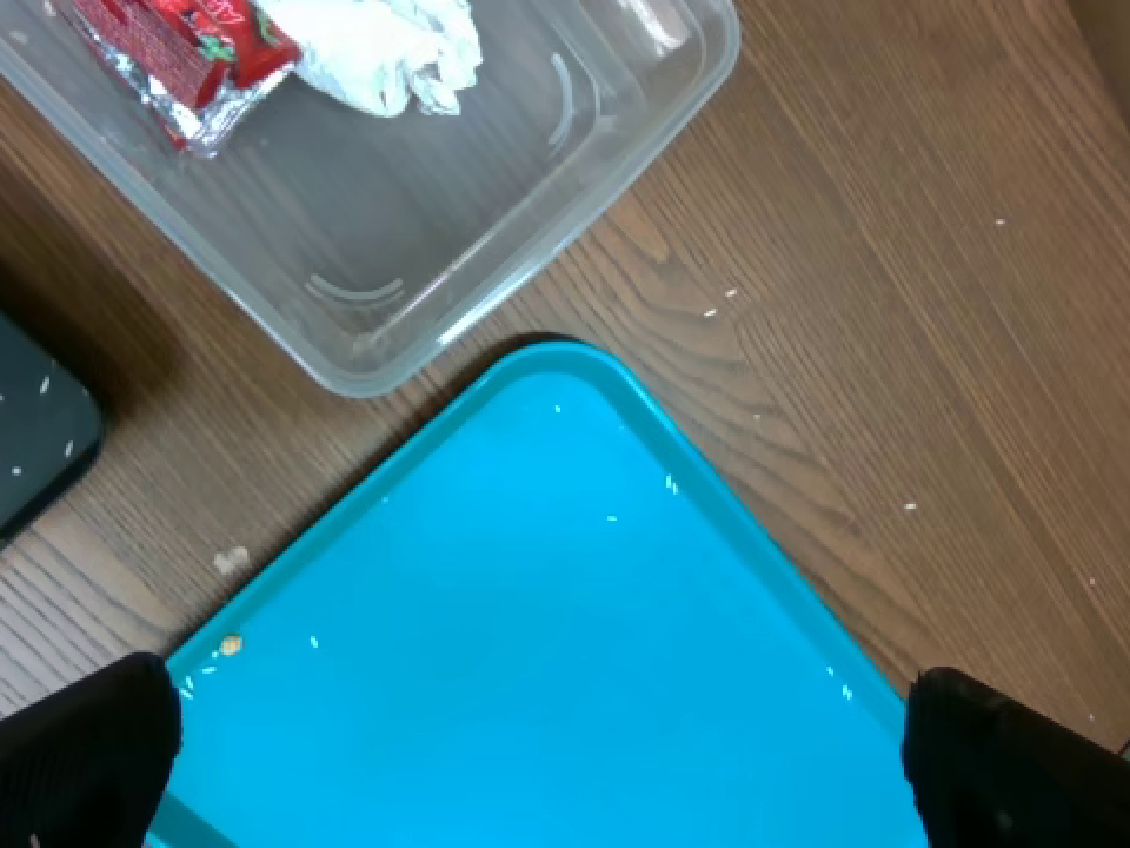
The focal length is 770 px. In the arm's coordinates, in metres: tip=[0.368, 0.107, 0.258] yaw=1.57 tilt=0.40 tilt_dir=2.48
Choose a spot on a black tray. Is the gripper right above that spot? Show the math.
Black tray: pixel (41, 427)
Where the gripper would land: (396, 423)
Error right in the picture ~ -0.139 m
Error up in the picture ~ 0.004 m
Picture right, in the arm's axes = (cos(yaw), sin(yaw)) = (cos(1.57), sin(1.57)) = (0.001, 1.000)
Picture up, in the arm's axes = (-sin(yaw), cos(yaw)) = (-1.000, 0.001)
Move = error right * picture right + error up * picture up = -0.139 * (0.001, 1.000) + 0.004 * (-1.000, 0.001) = (-0.004, -0.139) m
Goal = tip + move = (0.368, 0.107) + (-0.004, -0.139) = (0.364, -0.032) m
Distance to move = sqrt((-0.004)**2 + (-0.139)**2) = 0.139 m
Lined up (within 0.02 m)? 0.139 >= 0.02, so no
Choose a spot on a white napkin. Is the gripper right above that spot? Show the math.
White napkin: pixel (391, 48)
Where the gripper would land: (396, 423)
Error right in the picture ~ -0.002 m
Error up in the picture ~ 0.144 m
Picture right, in the arm's axes = (cos(yaw), sin(yaw)) = (cos(1.57), sin(1.57)) = (0.001, 1.000)
Picture up, in the arm's axes = (-sin(yaw), cos(yaw)) = (-1.000, 0.001)
Move = error right * picture right + error up * picture up = -0.002 * (0.001, 1.000) + 0.144 * (-1.000, 0.001) = (-0.144, -0.002) m
Goal = tip + move = (0.368, 0.107) + (-0.144, -0.002) = (0.224, 0.105) m
Distance to move = sqrt((-0.144)**2 + (-0.002)**2) = 0.144 m
Lined up (within 0.02 m)? 0.144 >= 0.02, so no
